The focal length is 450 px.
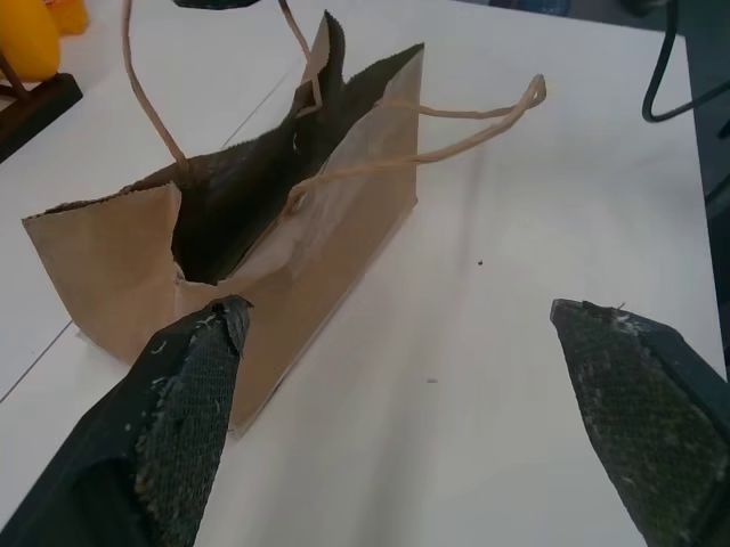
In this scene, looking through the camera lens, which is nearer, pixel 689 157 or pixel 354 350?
pixel 354 350

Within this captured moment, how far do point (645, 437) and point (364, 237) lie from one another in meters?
0.216

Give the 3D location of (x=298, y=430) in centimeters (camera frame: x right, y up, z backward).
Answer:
(-3.5, -8.1, -23.5)

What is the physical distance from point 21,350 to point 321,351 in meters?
0.176

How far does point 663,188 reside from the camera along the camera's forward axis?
344mm

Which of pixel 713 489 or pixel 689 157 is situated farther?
pixel 689 157

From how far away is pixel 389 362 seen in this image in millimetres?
259

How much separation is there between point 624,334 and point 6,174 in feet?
1.457

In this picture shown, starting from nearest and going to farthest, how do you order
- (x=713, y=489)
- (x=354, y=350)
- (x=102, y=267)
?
(x=713, y=489)
(x=102, y=267)
(x=354, y=350)

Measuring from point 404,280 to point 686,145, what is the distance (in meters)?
0.280

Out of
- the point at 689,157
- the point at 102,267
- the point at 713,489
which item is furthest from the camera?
the point at 689,157

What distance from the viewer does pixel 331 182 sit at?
0.192 meters

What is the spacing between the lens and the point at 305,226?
0.189 m

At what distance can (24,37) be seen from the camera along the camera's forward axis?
0.376 meters

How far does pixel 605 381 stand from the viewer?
82mm

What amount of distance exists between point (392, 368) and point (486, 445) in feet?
0.209

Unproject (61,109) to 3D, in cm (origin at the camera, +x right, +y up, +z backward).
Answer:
(-27.8, 15.3, -40.6)

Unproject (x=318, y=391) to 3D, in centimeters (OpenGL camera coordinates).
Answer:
(-2.5, -6.4, -24.8)

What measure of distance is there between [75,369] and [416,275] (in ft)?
0.691

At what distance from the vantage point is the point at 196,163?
0.191 metres

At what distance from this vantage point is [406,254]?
30.7 centimetres

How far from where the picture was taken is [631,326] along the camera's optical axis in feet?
0.255
